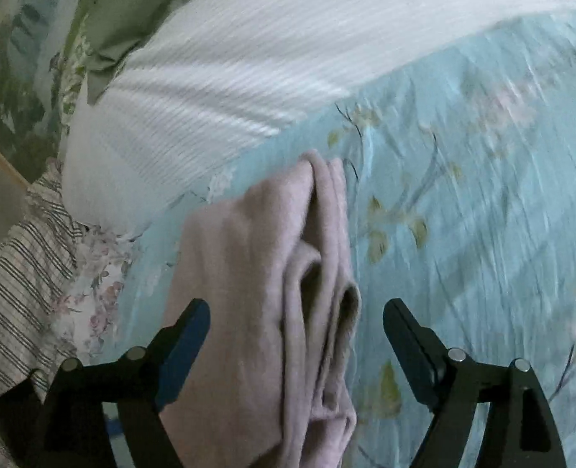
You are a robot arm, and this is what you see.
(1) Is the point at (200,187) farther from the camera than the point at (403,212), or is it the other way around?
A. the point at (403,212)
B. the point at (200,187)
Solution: B
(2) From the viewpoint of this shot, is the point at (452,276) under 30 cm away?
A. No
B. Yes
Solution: B
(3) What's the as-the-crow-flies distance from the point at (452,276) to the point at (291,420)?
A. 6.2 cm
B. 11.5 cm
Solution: B
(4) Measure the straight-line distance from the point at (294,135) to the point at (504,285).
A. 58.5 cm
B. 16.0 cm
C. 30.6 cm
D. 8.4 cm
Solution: C
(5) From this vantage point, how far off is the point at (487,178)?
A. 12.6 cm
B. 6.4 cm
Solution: A
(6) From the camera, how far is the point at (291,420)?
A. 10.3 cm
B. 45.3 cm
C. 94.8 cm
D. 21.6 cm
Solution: A
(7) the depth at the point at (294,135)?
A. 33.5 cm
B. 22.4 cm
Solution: A
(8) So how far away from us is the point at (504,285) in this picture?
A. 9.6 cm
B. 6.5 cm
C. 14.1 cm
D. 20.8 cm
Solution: A
